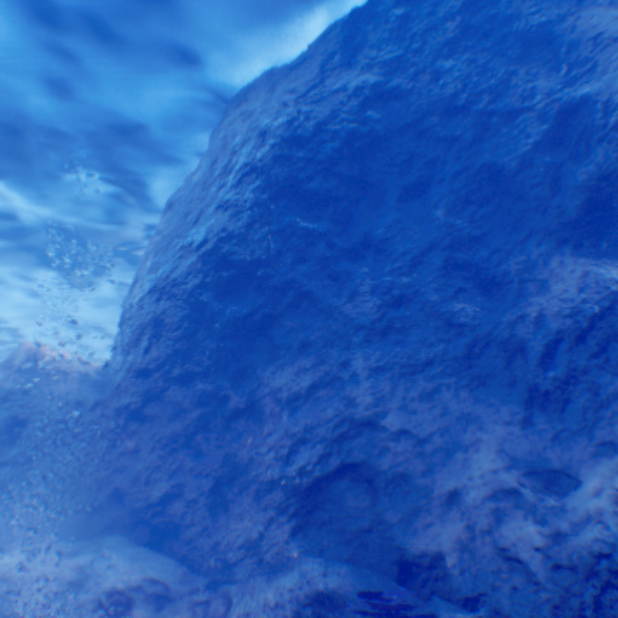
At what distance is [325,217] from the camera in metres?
9.12

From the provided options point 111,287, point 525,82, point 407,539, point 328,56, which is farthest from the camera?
point 111,287

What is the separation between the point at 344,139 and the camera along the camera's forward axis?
8980 millimetres

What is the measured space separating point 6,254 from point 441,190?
12.5m

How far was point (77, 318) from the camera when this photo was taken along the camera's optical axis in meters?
20.2

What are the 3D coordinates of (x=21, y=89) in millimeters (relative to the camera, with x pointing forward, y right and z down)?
(9925, -5446, -4156)

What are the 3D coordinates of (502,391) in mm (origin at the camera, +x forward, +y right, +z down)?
(7910, 2596, 1114)

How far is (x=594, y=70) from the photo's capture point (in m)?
8.04

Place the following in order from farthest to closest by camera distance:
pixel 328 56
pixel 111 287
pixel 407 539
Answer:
1. pixel 111 287
2. pixel 328 56
3. pixel 407 539

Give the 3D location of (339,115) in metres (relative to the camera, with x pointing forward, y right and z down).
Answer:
(8.99, 0.45, -3.13)

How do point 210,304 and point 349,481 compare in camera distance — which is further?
point 210,304

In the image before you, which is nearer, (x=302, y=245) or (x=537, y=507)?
(x=537, y=507)

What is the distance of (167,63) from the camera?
32.7 ft

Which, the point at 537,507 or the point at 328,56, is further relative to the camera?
the point at 328,56

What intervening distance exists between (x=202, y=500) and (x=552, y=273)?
6.10 meters

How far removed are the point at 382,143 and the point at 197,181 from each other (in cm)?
337

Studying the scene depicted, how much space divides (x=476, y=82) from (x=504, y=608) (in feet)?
23.7

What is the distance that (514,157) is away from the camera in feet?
27.9

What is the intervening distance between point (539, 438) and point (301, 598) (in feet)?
11.8

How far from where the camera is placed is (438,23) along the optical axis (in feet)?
29.6

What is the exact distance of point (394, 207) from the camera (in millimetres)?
9089

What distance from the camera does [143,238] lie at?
15564mm

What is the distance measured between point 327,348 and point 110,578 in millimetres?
4664
